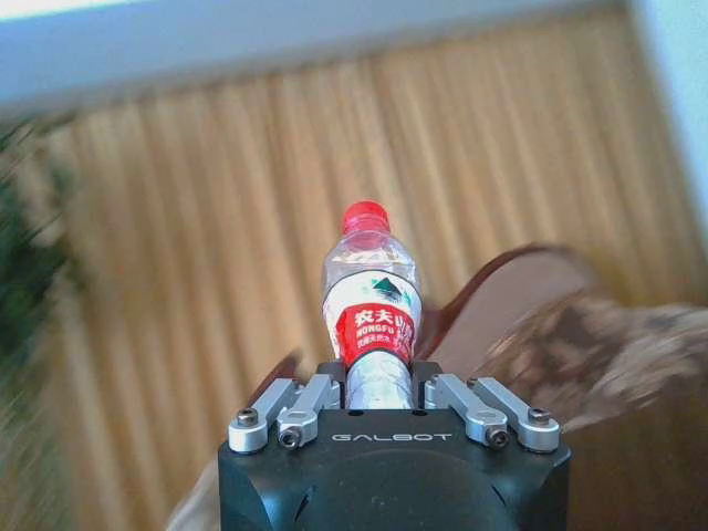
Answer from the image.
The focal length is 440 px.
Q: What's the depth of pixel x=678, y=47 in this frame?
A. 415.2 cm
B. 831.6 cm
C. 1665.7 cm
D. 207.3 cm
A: D
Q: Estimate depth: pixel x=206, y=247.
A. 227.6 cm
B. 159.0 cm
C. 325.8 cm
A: A
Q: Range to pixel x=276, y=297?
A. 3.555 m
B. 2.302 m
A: B
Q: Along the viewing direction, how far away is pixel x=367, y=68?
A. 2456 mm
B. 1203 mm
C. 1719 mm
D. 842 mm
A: A
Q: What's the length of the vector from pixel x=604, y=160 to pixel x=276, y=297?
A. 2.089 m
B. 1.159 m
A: A
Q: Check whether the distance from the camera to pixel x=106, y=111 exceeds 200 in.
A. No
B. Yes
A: A
